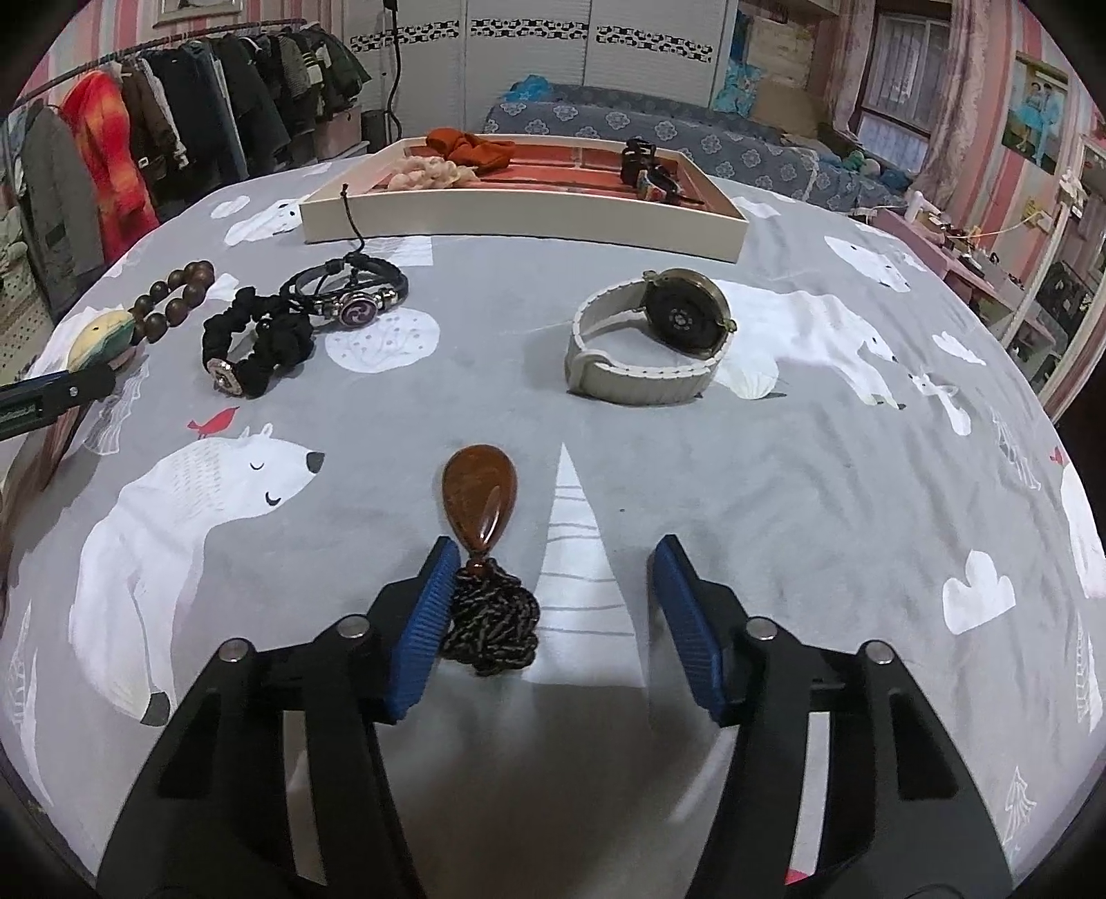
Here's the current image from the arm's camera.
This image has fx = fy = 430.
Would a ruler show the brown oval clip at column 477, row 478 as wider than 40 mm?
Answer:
No
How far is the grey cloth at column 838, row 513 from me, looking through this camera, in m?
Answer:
0.140
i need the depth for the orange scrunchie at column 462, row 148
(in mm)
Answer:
346
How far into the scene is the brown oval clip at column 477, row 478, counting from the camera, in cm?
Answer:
13.7
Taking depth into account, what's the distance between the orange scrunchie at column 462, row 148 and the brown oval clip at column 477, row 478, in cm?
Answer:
37.3
